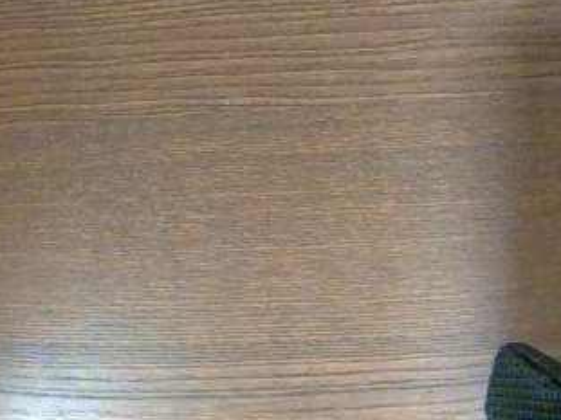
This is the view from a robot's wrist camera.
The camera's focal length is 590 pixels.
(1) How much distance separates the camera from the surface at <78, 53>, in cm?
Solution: Around 29.9 cm
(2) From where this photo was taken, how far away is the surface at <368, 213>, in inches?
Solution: Around 12.2 in
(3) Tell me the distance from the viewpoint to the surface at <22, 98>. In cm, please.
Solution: Around 30.6 cm
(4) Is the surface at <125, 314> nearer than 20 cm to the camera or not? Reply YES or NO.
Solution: NO
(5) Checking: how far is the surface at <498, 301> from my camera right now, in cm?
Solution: Around 31.6 cm
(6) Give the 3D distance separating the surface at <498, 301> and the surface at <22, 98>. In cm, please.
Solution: Around 27.4 cm
